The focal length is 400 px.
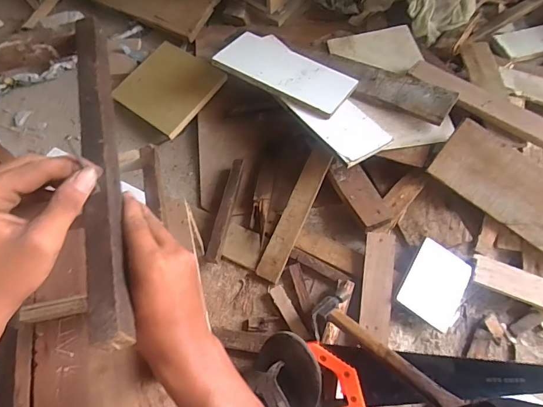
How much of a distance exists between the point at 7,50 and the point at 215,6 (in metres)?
0.758

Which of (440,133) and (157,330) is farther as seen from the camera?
(440,133)

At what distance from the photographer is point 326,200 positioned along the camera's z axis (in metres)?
0.832

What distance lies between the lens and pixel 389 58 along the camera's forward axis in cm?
91.3

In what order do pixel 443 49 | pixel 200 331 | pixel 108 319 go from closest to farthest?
pixel 108 319 < pixel 200 331 < pixel 443 49

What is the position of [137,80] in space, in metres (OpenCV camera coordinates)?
(-0.327, -0.299, 0.959)

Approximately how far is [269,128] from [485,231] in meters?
0.468

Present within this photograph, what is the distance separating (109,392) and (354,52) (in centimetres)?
83.0

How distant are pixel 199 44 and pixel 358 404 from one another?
898 mm

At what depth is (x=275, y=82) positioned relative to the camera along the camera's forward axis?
2.737 feet

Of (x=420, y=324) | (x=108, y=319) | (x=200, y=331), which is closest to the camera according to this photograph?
(x=108, y=319)

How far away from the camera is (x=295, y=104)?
0.814 m

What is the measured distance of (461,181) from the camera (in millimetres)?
769

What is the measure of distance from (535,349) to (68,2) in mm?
1412

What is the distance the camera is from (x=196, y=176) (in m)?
0.867

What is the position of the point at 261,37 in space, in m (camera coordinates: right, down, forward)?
(-0.025, -0.388, 0.933)

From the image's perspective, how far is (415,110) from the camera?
82.7 cm

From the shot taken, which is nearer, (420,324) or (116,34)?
(420,324)

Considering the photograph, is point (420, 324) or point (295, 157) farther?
point (295, 157)

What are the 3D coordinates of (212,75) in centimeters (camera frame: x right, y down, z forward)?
(-14.0, -30.4, 94.3)

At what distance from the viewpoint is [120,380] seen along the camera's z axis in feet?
1.587

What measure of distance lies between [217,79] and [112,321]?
0.766 meters

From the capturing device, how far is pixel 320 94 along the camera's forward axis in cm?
81.8
